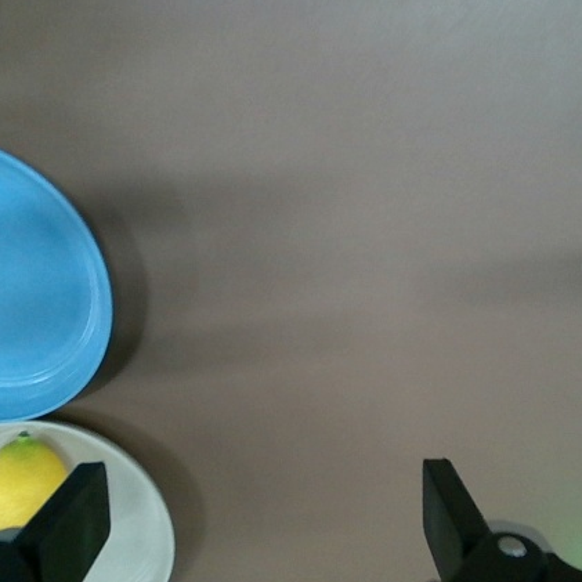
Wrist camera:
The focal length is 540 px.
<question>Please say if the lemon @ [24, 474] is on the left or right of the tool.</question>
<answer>left</answer>
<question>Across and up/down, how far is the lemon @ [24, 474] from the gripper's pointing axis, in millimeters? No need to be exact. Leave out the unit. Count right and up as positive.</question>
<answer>[-178, -101]</answer>
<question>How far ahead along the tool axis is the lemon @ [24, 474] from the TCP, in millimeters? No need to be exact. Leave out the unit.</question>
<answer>191</answer>
